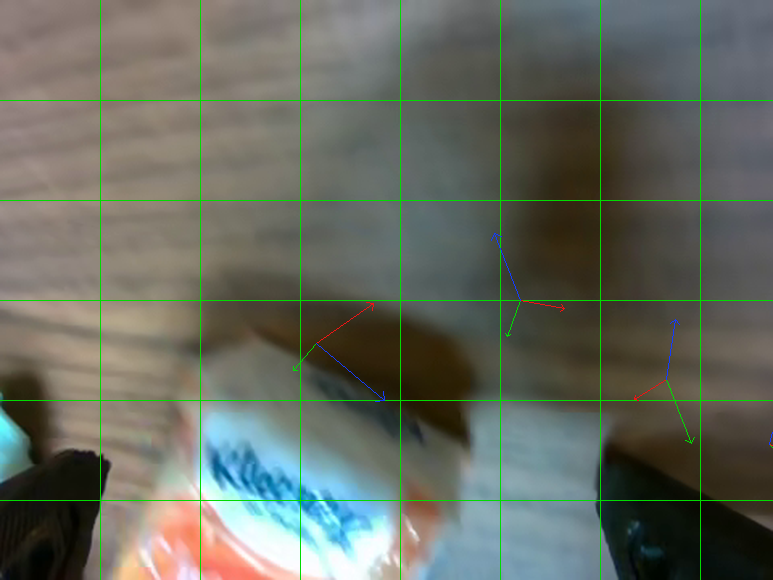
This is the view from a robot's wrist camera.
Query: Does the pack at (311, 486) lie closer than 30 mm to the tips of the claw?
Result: Yes.
